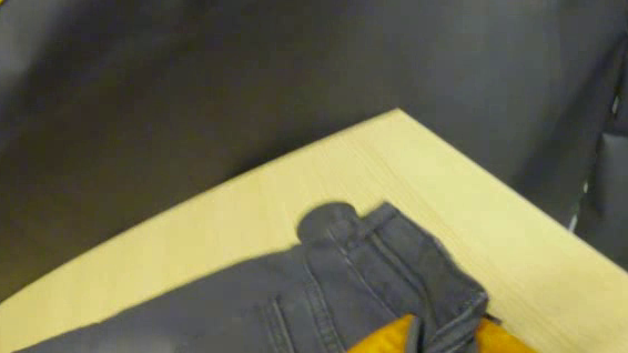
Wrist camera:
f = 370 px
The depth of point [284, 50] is 12.0 in.
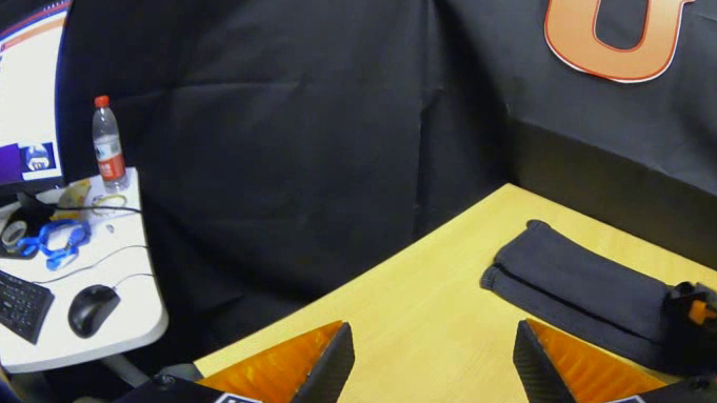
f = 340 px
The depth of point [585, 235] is 22.3 in.
